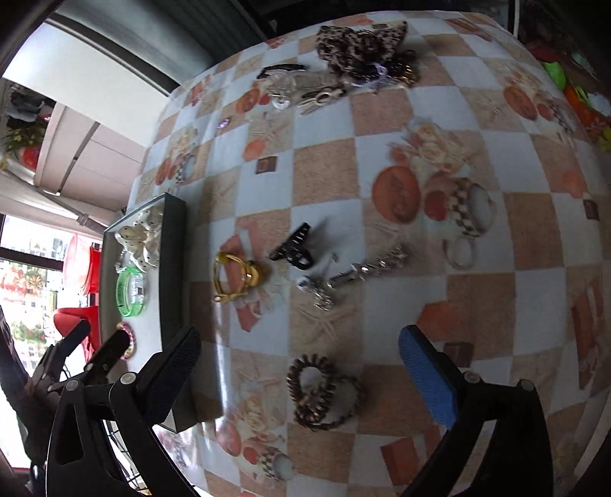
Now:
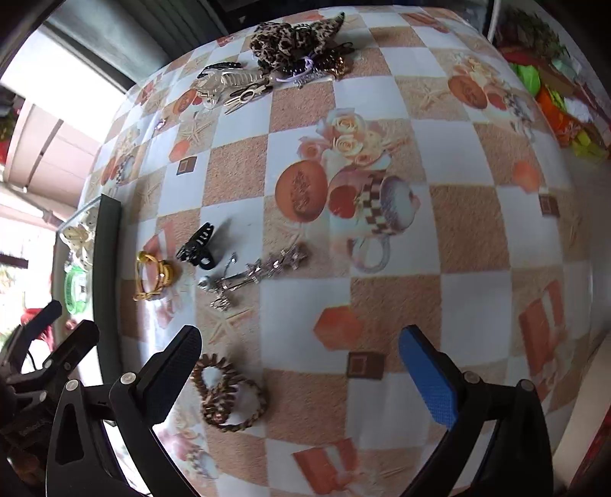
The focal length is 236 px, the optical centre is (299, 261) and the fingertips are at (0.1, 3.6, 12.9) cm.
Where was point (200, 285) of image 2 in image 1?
[299, 285]
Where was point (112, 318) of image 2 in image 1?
[179, 321]
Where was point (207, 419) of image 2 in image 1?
[299, 420]
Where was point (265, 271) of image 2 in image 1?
[373, 270]
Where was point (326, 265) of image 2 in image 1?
[424, 264]
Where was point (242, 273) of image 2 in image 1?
[347, 273]
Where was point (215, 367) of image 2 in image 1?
[314, 366]
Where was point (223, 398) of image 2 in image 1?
[322, 397]
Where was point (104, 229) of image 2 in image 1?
[169, 229]
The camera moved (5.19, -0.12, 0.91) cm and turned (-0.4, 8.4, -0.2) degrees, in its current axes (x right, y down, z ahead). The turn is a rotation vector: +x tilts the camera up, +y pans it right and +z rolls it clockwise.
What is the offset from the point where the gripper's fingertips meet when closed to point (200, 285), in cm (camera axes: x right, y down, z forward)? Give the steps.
In image 1: (299, 285)
Lens distortion: too large to triangulate
Depth by eye ≈ 17.7 cm
Right of the camera ≈ -7.9 cm
Down from the camera ≈ 2.0 cm
From the fingertips = (right, down, depth) - fingertips = (-7.9, 2.0, 17.7) - (0.1, 3.6, 12.9) = (-8.0, -1.6, 4.8) cm
Is that point where the fingertips would close? no
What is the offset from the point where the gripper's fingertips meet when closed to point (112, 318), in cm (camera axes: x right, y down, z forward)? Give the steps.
In image 1: (179, 321)
Lens distortion: too large to triangulate
Depth by eye ≈ 21.2 cm
Right of the camera ≈ -22.5 cm
Down from the camera ≈ 6.9 cm
From the fingertips = (right, down, depth) - fingertips = (-22.5, 6.9, 21.2) - (0.1, 3.6, 12.9) = (-22.6, 3.3, 8.3) cm
Is that point where the fingertips would close? no
